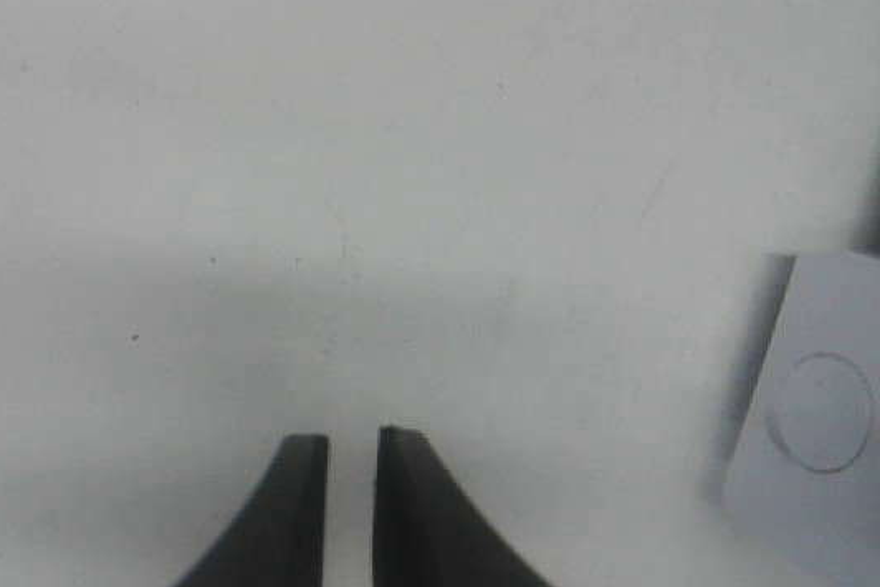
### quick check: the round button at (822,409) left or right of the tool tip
right

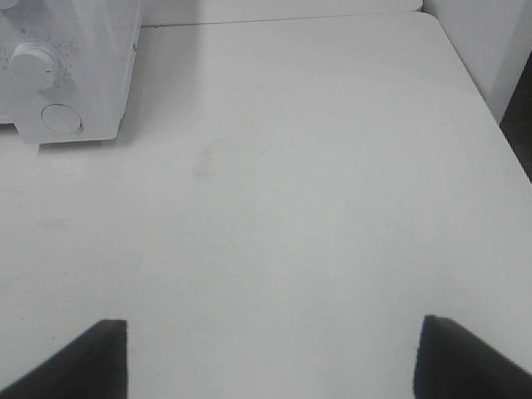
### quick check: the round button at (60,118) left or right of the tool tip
left

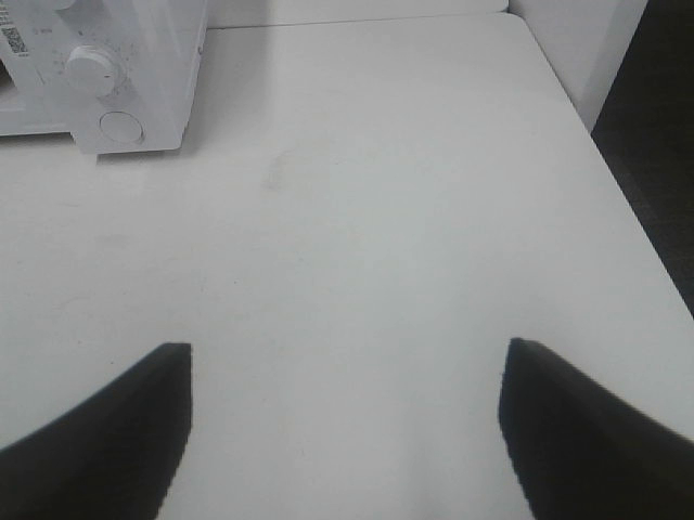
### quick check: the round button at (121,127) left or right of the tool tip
left

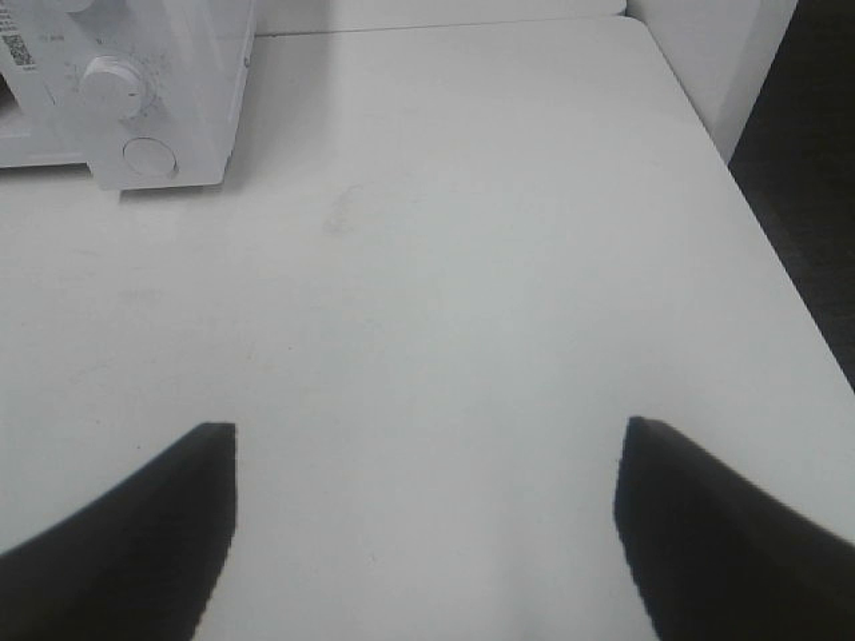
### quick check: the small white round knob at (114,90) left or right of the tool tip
left

